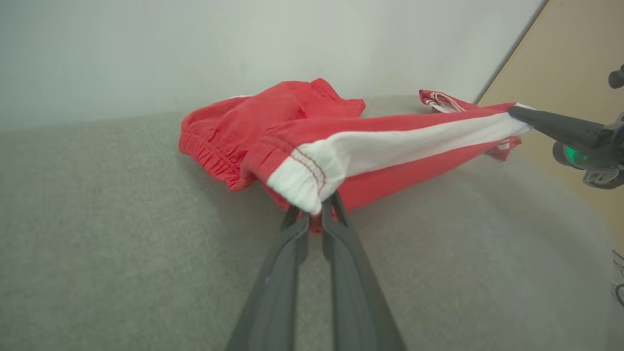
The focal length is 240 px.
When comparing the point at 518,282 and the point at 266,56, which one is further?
the point at 266,56

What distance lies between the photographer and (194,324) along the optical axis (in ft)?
0.455

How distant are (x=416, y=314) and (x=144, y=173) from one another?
0.265 m

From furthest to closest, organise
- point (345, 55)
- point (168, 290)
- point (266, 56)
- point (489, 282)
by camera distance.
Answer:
point (345, 55) > point (266, 56) > point (489, 282) > point (168, 290)

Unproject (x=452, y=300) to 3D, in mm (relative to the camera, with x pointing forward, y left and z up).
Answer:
(206, -126, -102)

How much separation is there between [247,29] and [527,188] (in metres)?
0.589

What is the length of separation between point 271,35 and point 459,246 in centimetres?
45.1

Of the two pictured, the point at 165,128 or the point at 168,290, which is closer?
the point at 168,290

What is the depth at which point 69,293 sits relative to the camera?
0.133m

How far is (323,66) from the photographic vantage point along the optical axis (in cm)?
53.7

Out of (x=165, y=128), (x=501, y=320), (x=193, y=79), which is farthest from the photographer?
(x=193, y=79)

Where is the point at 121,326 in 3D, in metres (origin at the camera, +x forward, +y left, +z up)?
(0.129, 0.106, -0.079)

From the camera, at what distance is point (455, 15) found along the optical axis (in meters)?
0.667

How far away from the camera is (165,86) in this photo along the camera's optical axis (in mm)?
390

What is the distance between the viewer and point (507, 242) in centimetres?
29.5

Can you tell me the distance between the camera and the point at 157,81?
378 mm

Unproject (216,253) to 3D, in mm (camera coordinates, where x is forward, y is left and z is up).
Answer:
(174, 69, -50)

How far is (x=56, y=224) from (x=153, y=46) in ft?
1.001

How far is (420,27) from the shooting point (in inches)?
24.59

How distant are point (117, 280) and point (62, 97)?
348 millimetres

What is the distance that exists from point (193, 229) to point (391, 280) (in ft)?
0.545

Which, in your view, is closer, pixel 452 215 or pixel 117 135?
pixel 117 135

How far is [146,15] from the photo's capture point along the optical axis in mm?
320
